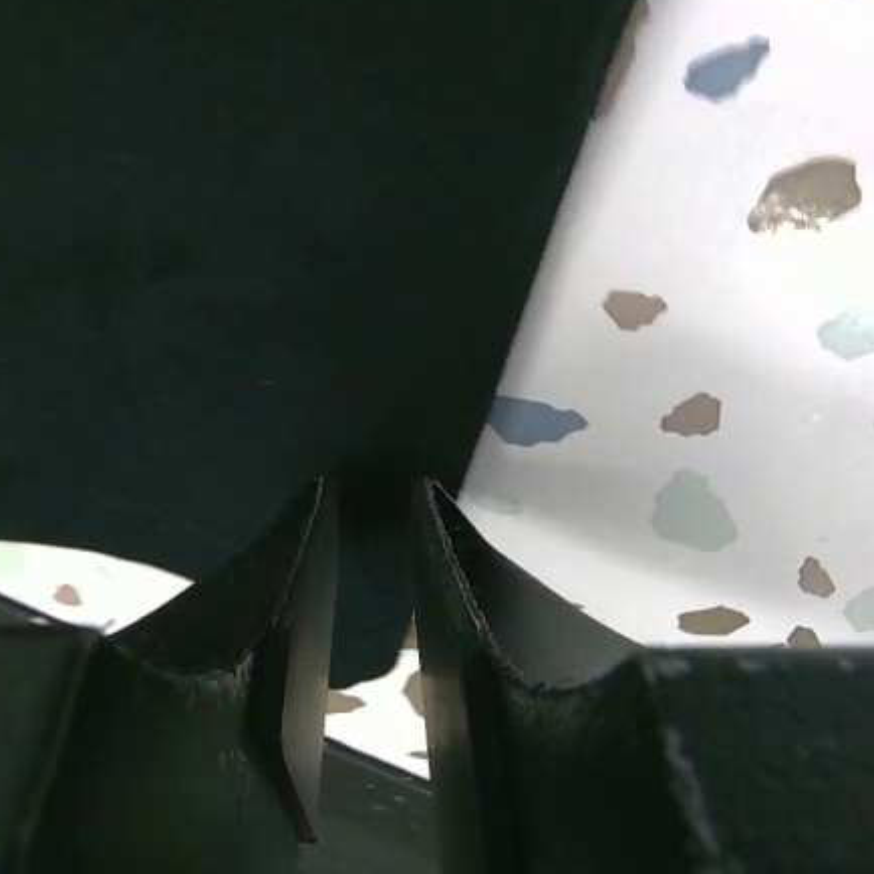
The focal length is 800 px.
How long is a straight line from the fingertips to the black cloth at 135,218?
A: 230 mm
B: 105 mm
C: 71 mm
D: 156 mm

C

